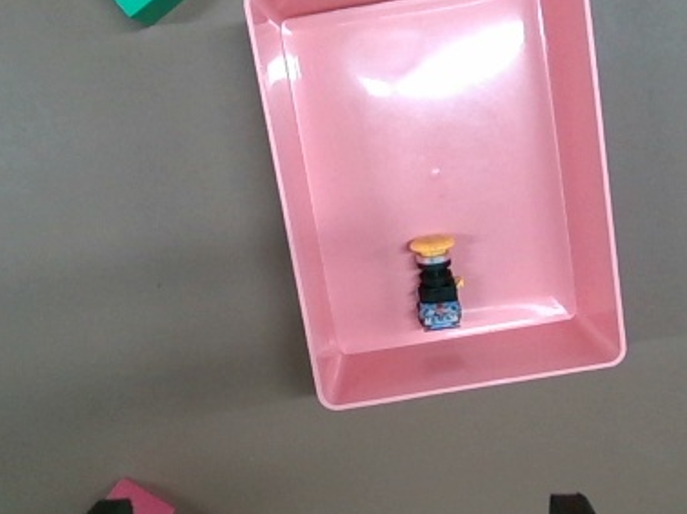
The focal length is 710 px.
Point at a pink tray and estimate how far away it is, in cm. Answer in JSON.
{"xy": [431, 91], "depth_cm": 59.7}
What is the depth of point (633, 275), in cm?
63.0
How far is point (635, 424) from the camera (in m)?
0.659
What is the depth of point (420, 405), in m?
0.653
